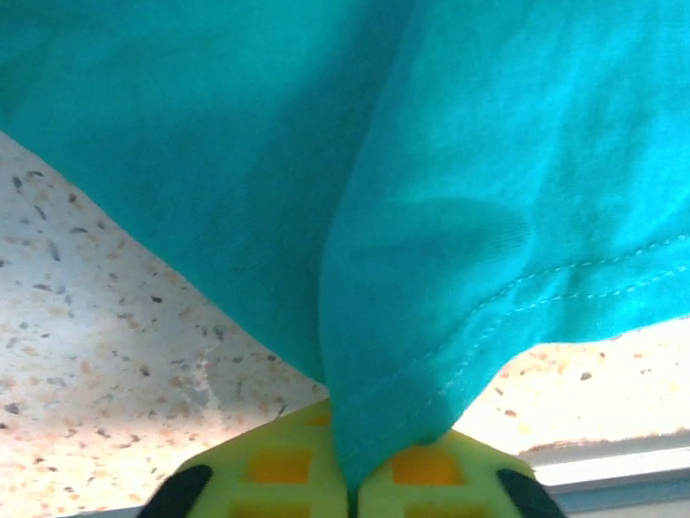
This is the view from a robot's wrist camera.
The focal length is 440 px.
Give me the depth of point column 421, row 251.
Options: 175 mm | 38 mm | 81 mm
81 mm
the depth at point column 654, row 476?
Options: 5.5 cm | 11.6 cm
11.6 cm
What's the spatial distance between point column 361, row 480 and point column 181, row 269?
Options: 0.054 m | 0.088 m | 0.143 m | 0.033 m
0.054 m
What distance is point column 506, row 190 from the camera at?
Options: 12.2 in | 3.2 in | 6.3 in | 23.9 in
3.2 in
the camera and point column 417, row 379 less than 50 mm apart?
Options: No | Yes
No
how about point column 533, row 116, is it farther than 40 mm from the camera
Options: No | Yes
Yes
